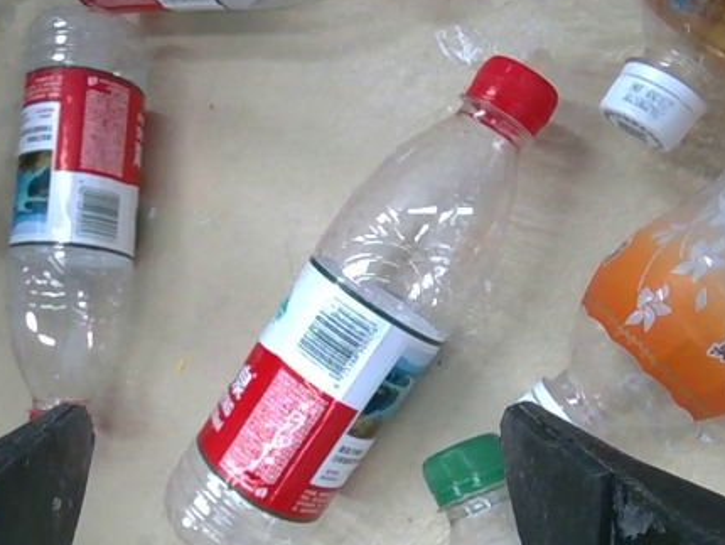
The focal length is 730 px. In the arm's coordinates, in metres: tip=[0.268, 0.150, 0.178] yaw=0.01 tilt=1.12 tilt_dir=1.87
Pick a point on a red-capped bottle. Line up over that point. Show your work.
Red-capped bottle: at (332, 329)
Going straight down, the gripper lands at: (514, 429)
Error right in the picture: about -0.048 m
Error up in the picture: about 0.036 m
Picture right, in the arm's axes = (cos(yaw), sin(yaw)) = (cos(0.01), sin(0.01)) = (1.000, 0.010)
Picture up, in the arm's axes = (-sin(yaw), cos(yaw)) = (-0.010, 1.000)
Move = error right * picture right + error up * picture up = -0.048 * (1.000, 0.010) + 0.036 * (-0.010, 1.000) = (-0.048, 0.036) m
New position = tip + move = (0.268, 0.150) + (-0.048, 0.036) = (0.220, 0.186) m
Length of the move = sqrt((-0.048)^2 + 0.036^2) = 0.060 m
Lined up already (within 0.02 m)? 0.060 >= 0.02, so no
